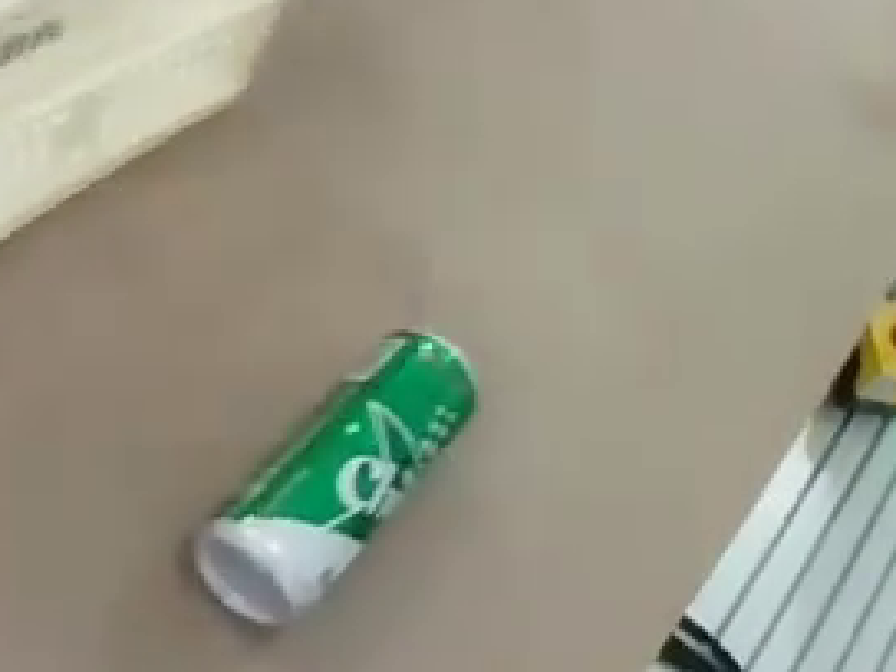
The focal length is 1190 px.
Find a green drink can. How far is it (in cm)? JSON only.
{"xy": [284, 538], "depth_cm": 41.9}
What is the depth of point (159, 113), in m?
0.50
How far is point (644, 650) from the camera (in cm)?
54.0
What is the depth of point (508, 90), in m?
0.67
